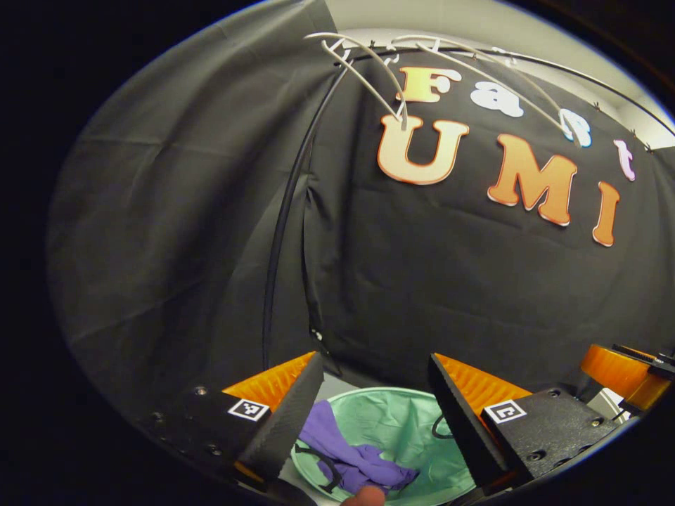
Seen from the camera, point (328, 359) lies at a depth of 883 millimeters.
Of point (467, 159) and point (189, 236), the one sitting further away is point (467, 159).
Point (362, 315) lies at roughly 785 millimeters from the camera.
